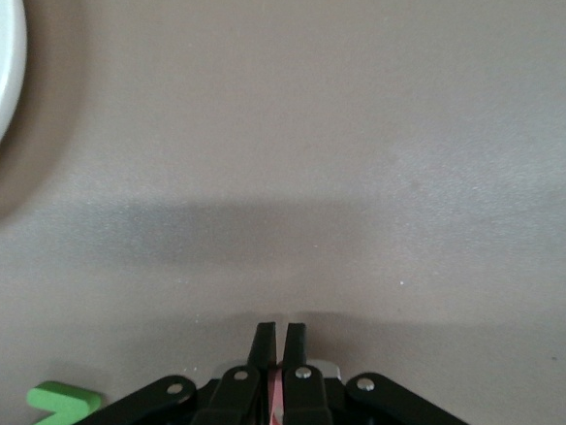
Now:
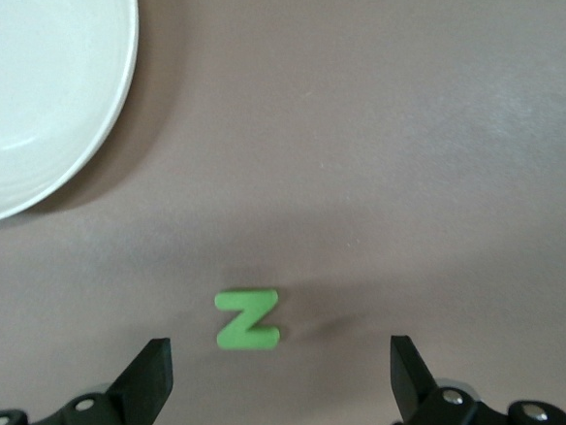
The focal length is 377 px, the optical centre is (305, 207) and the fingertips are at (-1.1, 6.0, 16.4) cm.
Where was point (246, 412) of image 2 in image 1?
out of view
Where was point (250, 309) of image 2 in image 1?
[62, 414]
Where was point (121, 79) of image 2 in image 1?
out of view
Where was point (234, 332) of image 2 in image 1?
out of view
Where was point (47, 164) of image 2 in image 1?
out of view
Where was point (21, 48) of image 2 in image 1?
out of view
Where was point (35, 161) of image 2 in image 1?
out of view
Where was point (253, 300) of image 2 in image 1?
[67, 405]
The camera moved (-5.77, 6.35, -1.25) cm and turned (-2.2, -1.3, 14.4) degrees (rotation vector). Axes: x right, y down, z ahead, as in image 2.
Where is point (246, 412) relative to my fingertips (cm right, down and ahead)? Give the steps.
Match in image 1: out of view, so can't triangulate
Estimated depth ≈ 20.4 cm
Right of the camera ≈ -3.2 cm
Down from the camera ≈ 11.3 cm
Offset = (right, down, depth) - fingertips = (-3.2, 11.3, 20.4) - (-1.1, 6.0, 16.4) = (-2.1, 5.3, 4.0) cm
Is that point where the fingertips would close? no
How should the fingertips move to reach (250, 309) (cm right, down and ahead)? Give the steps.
Match in image 1: (62, 414)
Lens distortion: small
With the camera's turn undone = (62, 414) rotated by (2.2, 1.3, -14.4) degrees = (134, 444)
Disparity in y = 444 - 309 = 135 px
Pixels from centre = 444 - 207 = 237 px
Depth = (focal length · move down - pixels from centre · move ahead) / disparity = (377 · 6.35 - 237 · (-1.25)) / 135 = (2393.95 - (-296.25)) / 135 = 2690.2 / 135 = 19.9 cm
Right of the camera = (x - centre x) · depth / focal length = (250 - 305) · 19.9 / 377 = -2.9 cm
Down from the camera = (y - centre y) · depth / focal length = (309 - 207) · 19.9 / 377 = 5.4 cm
Offset = (right, down, depth) - fingertips = (-2.9, 5.4, 19.9) - (-1.1, 6.0, 16.4) = (-1.8, -0.6, 3.5) cm
Is that point where the fingertips would close? no
